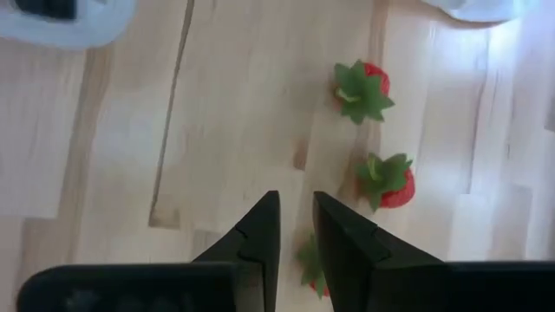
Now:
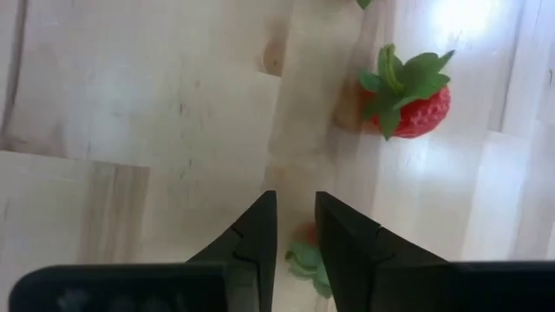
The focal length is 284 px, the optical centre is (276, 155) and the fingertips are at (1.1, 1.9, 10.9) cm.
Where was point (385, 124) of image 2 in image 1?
[373, 200]
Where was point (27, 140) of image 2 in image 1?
[161, 219]
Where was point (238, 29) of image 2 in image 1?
[277, 144]
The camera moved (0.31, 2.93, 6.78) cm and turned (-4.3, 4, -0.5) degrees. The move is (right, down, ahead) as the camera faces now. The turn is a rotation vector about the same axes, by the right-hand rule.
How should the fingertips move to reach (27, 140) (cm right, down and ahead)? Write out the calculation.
Match in image 1: (161, 219)
Lens distortion: small
Without the rotation = (161, 219) rotated by (4.3, -4, 0.5) degrees = (139, 197)
Shift in x = 139 - 27 = 112 px
Pixels from centre = 139 - 276 = -137 px
Depth = (focal length · move right - pixels from centre · move ahead) / shift = (284 · 0.31 - (-137) · 6.78) / 112 = (88.04 - (-928.86)) / 112 = 1016.9 / 112 = 9.1 cm
Right of the camera = (x - centre x) · depth / focal length = (27 - 276) · 9.1 / 284 = -8.0 cm
Down from the camera = (y - centre y) · depth / focal length = (140 - 155) · 9.1 / 284 = -0.5 cm
From the fingertips = (right, down, depth) - fingertips = (-8.0, -0.5, 9.1) - (1.1, 1.9, 10.9) = (-9.1, -2.4, -1.8) cm
Between the fingers? no
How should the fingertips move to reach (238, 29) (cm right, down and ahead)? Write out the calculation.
Match in image 1: (277, 144)
Lens distortion: small
Without the rotation = (277, 144) rotated by (4.3, -4, 0.5) degrees = (257, 122)
Shift in y = 122 - 29 = 93 px
Pixels from centre = 122 - 155 = -33 px
Depth = (focal length · move down - pixels from centre · move ahead) / shift = (284 · 2.93 - (-33) · 6.78) / 93 = (832.12 - (-223.74)) / 93 = 1055.86 / 93 = 11.4 cm
Right of the camera = (x - centre x) · depth / focal length = (238 - 276) · 11.4 / 284 = -1.5 cm
Down from the camera = (y - centre y) · depth / focal length = (29 - 155) · 11.4 / 284 = -5.1 cm
From the fingertips = (right, down, depth) - fingertips = (-1.5, -5.1, 11.4) - (1.1, 1.9, 10.9) = (-2.6, -7.0, 0.5) cm
Between the fingers? no
